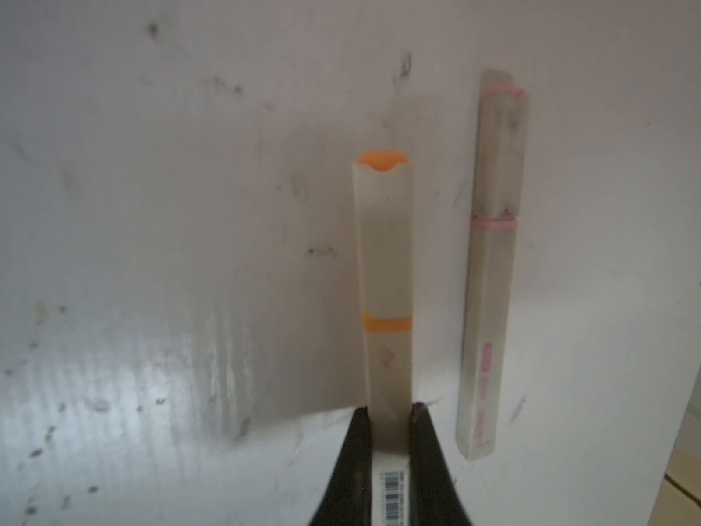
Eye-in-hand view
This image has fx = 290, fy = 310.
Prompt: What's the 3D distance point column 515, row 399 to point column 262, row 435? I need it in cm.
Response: 10.7 cm

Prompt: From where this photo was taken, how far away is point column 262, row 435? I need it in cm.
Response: 10.0 cm

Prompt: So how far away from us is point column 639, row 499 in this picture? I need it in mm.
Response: 191 mm

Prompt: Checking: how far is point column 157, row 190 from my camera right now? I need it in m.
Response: 0.075 m

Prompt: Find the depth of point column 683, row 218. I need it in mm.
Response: 130 mm

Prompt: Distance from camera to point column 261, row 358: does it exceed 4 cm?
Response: Yes

